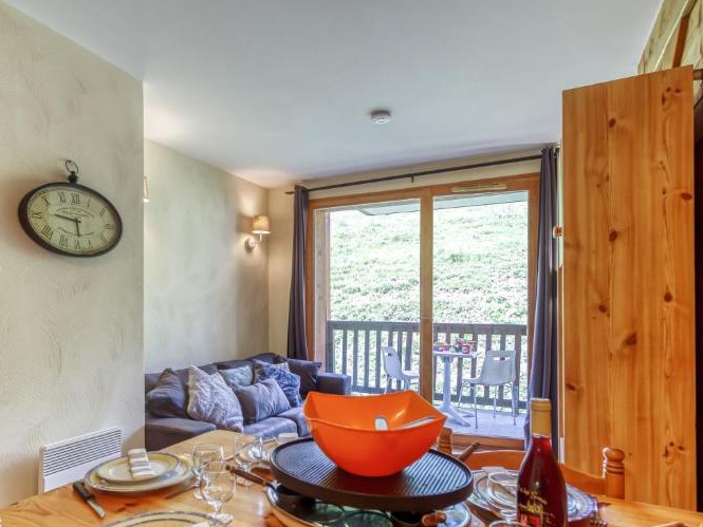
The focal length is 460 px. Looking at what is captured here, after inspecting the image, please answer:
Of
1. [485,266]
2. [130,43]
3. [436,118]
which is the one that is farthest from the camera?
[485,266]

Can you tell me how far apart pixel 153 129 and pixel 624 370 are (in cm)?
330

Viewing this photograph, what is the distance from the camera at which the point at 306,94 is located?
2979 mm

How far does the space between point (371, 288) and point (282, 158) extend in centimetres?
172

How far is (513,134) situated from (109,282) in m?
3.12

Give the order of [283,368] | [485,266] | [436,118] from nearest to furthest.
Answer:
[436,118] < [283,368] < [485,266]

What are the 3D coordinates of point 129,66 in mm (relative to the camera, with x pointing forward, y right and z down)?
(2513, -1195, -1038)

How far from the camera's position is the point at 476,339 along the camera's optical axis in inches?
212

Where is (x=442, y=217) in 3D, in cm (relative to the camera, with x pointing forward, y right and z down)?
(473, 86, -42)

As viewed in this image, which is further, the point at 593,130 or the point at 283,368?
the point at 283,368

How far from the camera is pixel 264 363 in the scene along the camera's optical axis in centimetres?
411

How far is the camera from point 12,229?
6.18 ft

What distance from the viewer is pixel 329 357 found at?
5285mm

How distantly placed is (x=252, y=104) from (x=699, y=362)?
2.69 m

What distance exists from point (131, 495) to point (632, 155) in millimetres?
1914

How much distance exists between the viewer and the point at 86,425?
211 cm

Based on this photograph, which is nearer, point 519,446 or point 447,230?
point 519,446

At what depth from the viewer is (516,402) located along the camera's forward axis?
16.1 feet

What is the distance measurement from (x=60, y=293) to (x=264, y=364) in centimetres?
223

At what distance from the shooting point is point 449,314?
5.27 m

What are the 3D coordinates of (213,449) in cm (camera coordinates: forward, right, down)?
(134, -43, 57)

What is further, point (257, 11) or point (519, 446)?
point (519, 446)

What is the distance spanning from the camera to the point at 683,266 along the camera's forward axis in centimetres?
165
